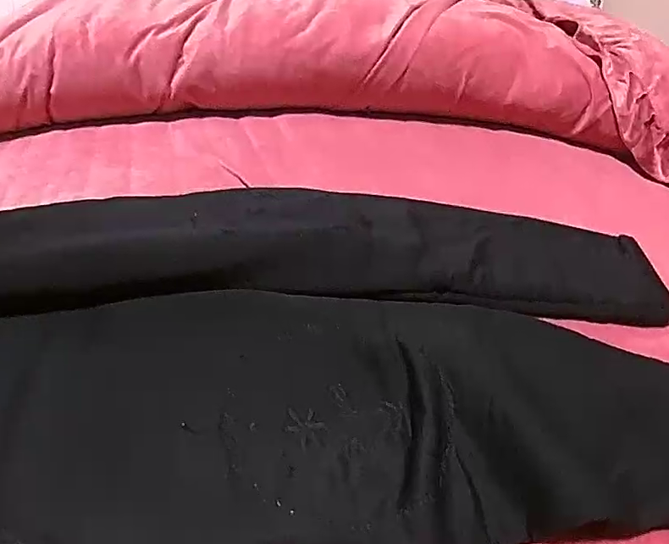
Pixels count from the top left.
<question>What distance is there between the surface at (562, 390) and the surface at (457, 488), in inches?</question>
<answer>4.4in</answer>
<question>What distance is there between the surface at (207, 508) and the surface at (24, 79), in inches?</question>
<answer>25.4in</answer>
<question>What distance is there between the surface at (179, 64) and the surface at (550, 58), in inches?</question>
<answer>22.3in</answer>
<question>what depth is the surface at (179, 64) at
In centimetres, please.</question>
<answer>64.8cm</answer>
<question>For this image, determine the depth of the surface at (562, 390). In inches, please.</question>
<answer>12.6in</answer>
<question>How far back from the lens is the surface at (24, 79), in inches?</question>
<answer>23.5in</answer>
